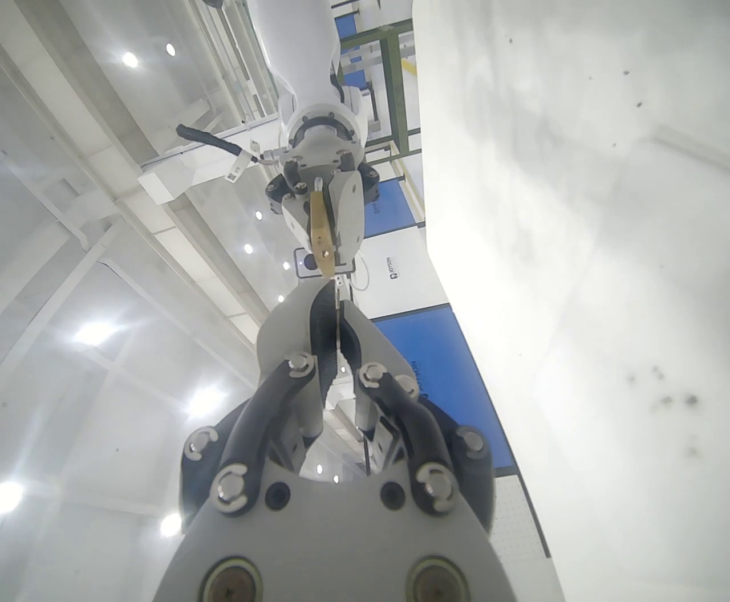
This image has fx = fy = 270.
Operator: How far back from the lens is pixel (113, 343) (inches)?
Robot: around 109.9 in
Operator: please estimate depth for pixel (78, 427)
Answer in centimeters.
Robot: around 236.1 cm
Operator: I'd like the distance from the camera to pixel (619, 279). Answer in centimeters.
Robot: around 18.0 cm
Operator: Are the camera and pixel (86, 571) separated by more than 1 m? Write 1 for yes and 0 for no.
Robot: 1
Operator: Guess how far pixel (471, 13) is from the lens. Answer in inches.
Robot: around 11.1 in
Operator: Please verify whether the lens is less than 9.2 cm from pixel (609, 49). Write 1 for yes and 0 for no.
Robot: 0
